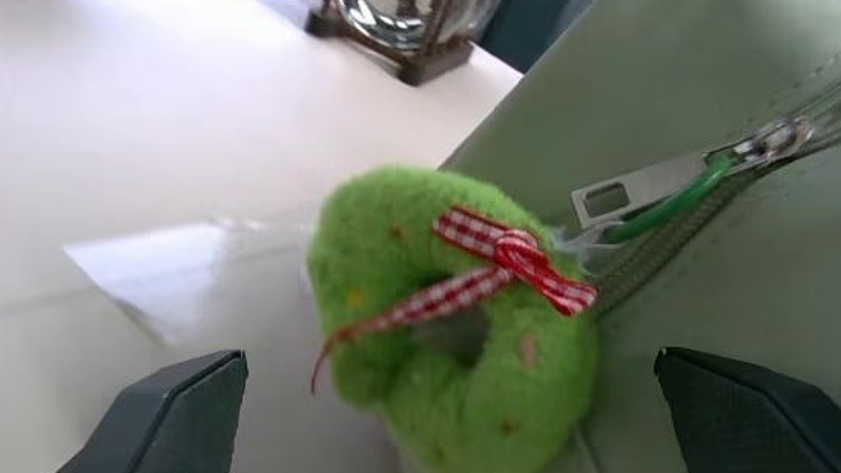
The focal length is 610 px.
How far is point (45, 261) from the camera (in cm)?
20.5
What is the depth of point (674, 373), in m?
0.100
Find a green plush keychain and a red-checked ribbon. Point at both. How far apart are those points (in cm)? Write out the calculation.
Green plush keychain: pixel (415, 246), depth ≈ 11.7 cm
Red-checked ribbon: pixel (516, 255), depth ≈ 10.6 cm
Gap across the image ≈ 1.8 cm
Depth gap = 11.7 - 10.6 = 1.1 cm
Distance = √(gap across the image² + depth gap²) = √(1.8² + 1.1²) = 2.1 cm
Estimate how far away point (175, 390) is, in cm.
7.7
